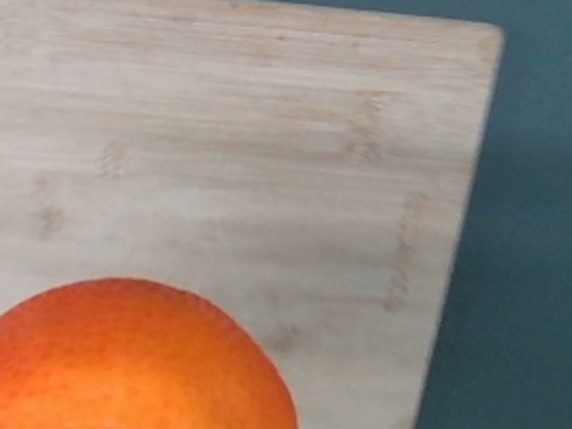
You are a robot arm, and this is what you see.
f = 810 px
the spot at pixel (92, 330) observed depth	5.0 in
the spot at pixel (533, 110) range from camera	16.6 in
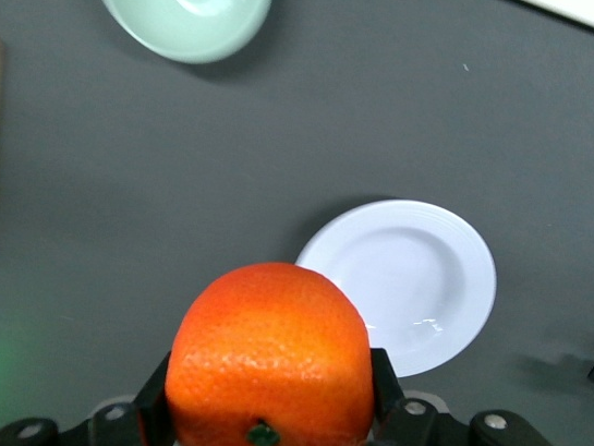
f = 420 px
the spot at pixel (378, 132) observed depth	16.7 in
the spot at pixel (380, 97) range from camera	16.2 in
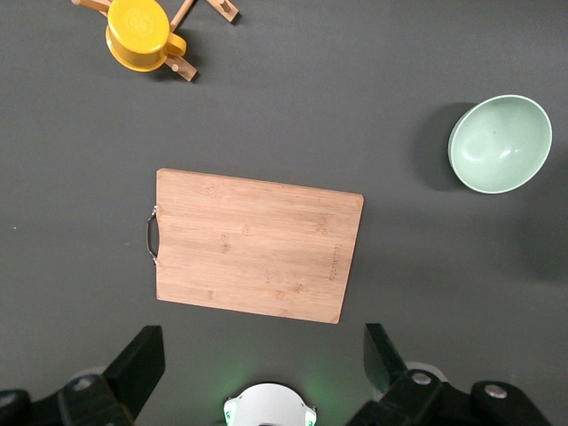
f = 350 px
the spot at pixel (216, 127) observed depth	20.9 in
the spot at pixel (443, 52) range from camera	19.1 in
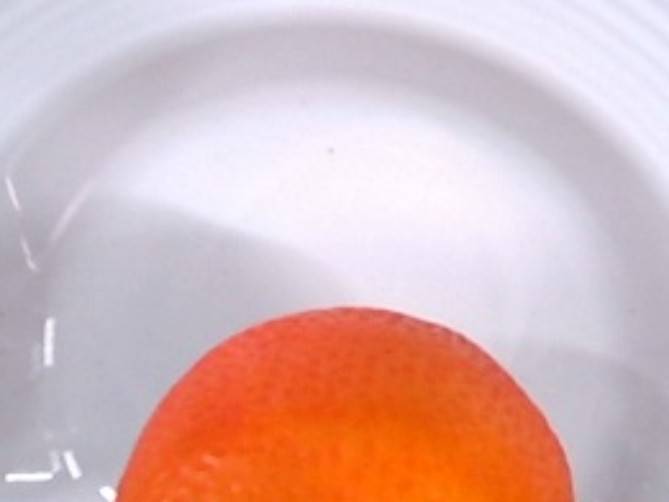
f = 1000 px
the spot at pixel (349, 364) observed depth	5.3 in
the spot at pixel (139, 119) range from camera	7.8 in
